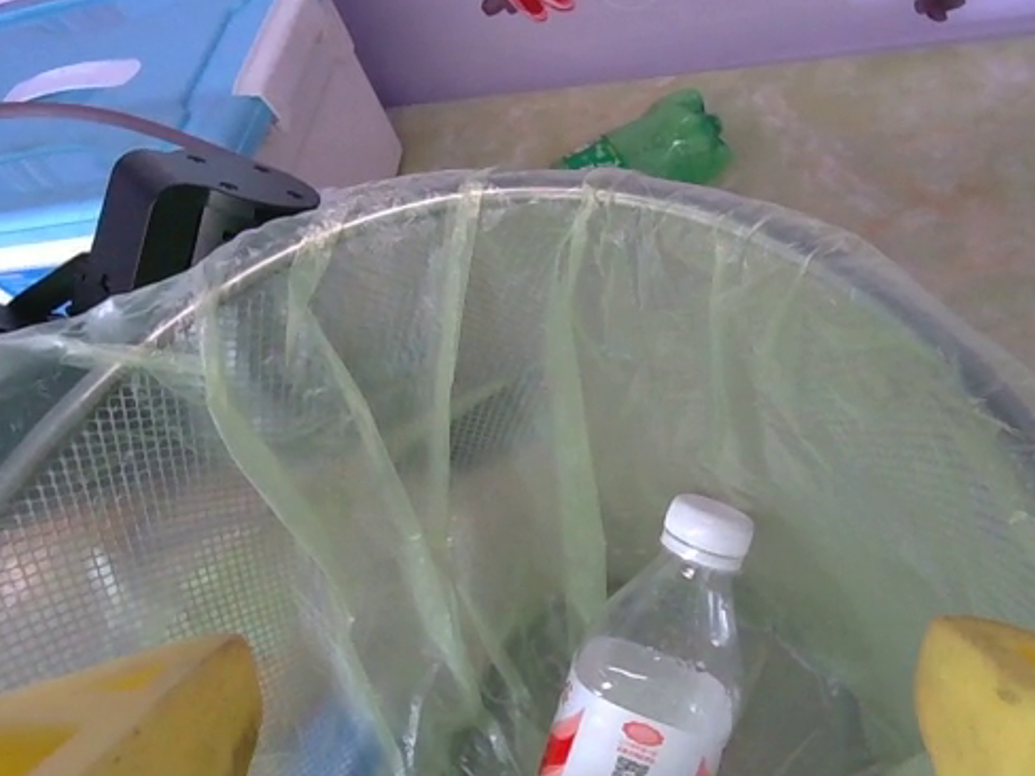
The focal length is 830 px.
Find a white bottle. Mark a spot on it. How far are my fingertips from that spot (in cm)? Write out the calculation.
Where the fingertips would meet: at (585, 666), depth ≈ 9.3 cm
White bottle: at (652, 696), depth ≈ 28.3 cm
Ahead = object depth − fingertip depth = 28.3 − 9.3 = 19.0 cm
Right of the fingertips ≈ 2.6 cm
Down from the fingertips ≈ 8.5 cm
Straight-line distance = √(ahead² + right² + down²) = √(19.0² + 2.6² + 8.5²) = 21.0 cm
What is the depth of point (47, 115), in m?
0.516
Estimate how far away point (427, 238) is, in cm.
21.6
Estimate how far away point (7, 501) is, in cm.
20.6
